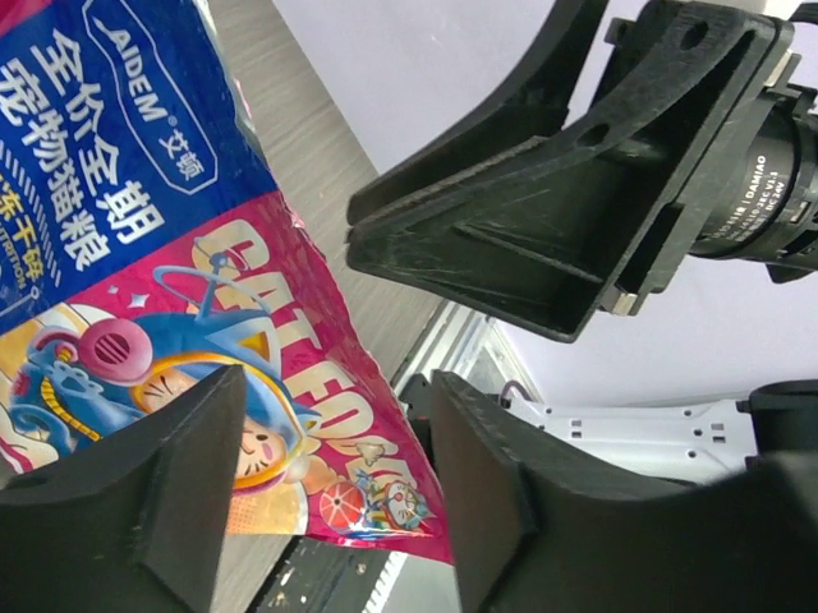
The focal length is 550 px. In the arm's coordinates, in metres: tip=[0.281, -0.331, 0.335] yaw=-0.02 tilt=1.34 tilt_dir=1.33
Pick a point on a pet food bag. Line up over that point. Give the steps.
Pet food bag: pixel (83, 226)
Spot straight below the gripper: (9, 466)
Offset right in the picture ≈ -0.042 m (measured parallel to the ground, though from here the point appears right of the landing spot)
Offset up in the picture ≈ 0.072 m
Picture right, in the arm's axes = (cos(yaw), sin(yaw)) = (cos(-0.02), sin(-0.02)) = (1.000, -0.020)
Picture up, in the arm's axes = (-sin(yaw), cos(yaw)) = (0.020, 1.000)
Move = offset right × picture right + offset up × picture up = -0.042 × (1.000, -0.020) + 0.072 × (0.020, 1.000) = (-0.041, 0.073) m
New position = tip + move = (0.281, -0.331) + (-0.041, 0.073) = (0.240, -0.258) m
Distance to move = √((-0.041)² + 0.073²) = 0.084 m
Lined up before the move (within 0.02 m)? 0.084 ≥ 0.02, so no
